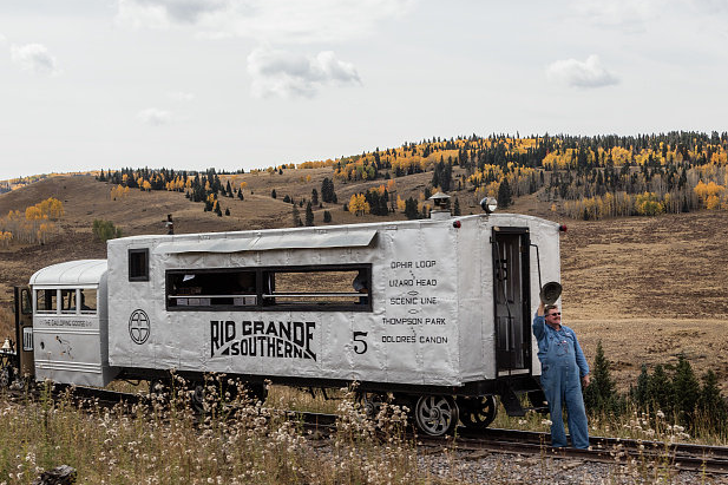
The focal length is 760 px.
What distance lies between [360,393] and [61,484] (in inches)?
219

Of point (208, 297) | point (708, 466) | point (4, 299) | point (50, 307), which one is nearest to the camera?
point (708, 466)

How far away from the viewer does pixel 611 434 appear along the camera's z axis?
11.7 metres

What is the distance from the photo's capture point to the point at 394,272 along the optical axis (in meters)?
11.2

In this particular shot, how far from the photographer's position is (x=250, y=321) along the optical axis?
12.5 meters

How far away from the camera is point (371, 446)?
9330mm

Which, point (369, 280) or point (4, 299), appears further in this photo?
point (4, 299)

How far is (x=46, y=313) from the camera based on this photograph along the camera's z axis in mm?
15953

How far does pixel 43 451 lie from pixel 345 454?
3.36 meters

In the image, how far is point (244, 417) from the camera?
859cm

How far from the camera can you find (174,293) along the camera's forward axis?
13666 millimetres

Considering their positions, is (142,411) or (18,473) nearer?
(18,473)

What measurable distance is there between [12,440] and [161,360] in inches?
190

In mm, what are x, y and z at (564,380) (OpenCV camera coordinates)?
(2633, 1829, 10320)

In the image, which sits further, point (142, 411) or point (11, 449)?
point (142, 411)

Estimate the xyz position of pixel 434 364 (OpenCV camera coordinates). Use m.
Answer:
(0.98, 1.71, 10.78)

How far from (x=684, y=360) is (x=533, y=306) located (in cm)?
1046

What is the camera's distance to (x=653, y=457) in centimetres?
906

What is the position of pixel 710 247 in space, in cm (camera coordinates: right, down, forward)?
(3621, 52, 8308)

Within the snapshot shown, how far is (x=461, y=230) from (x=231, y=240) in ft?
13.6

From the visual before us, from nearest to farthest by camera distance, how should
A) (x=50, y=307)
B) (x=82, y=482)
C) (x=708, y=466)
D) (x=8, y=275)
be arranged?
1. (x=82, y=482)
2. (x=708, y=466)
3. (x=50, y=307)
4. (x=8, y=275)

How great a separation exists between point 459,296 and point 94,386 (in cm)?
813

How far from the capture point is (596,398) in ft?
67.0
